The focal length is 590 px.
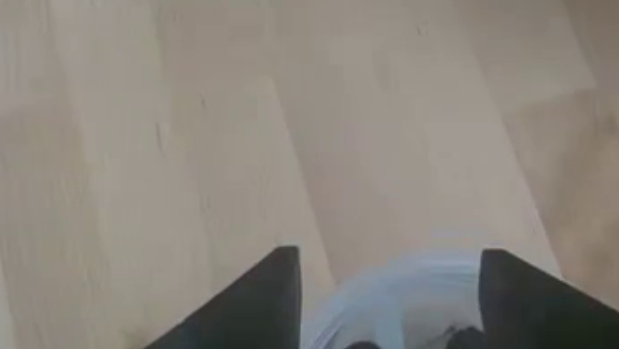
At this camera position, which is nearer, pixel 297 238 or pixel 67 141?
pixel 297 238

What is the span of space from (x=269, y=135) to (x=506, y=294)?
189 mm

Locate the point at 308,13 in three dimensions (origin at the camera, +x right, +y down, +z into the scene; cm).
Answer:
(0.0, -7.7, 28.0)

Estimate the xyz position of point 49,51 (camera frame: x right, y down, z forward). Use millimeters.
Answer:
(-126, -60, 292)

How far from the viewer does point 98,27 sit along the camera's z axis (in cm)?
29.2

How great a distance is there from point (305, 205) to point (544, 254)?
0.345 feet

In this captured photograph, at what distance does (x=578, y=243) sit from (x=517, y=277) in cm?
17.4

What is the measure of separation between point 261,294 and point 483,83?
20.6cm

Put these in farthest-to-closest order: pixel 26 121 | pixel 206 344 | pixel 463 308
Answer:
pixel 26 121
pixel 463 308
pixel 206 344

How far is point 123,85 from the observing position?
28.2 cm

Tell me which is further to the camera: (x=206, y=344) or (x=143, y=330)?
(x=143, y=330)

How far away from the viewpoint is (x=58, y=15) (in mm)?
296

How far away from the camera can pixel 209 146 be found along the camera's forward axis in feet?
0.887

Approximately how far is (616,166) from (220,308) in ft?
0.731

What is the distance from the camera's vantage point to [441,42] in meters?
0.269

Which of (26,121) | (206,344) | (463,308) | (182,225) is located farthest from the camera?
(26,121)

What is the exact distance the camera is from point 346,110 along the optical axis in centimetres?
26.7

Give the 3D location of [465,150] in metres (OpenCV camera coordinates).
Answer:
(0.070, -0.011, 0.256)

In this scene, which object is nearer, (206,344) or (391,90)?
(206,344)

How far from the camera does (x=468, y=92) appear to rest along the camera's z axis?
0.262 m

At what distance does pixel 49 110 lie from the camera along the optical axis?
0.284 meters

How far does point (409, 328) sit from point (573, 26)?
157 millimetres

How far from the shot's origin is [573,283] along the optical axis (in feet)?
0.779
